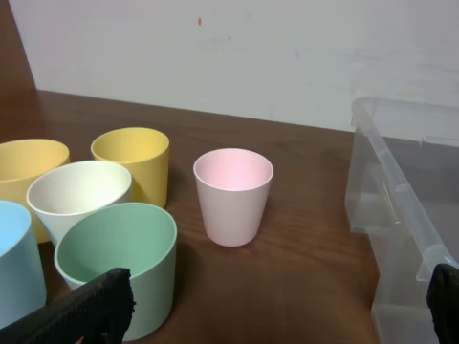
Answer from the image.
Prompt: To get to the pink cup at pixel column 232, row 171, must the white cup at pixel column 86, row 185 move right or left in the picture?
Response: right

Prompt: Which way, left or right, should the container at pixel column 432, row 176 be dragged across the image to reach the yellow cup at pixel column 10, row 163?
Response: left

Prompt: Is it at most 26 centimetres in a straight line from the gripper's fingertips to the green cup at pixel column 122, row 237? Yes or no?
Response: yes

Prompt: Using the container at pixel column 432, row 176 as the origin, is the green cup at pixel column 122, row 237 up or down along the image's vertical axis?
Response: down

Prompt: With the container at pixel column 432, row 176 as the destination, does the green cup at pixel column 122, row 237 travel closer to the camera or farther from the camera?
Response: farther

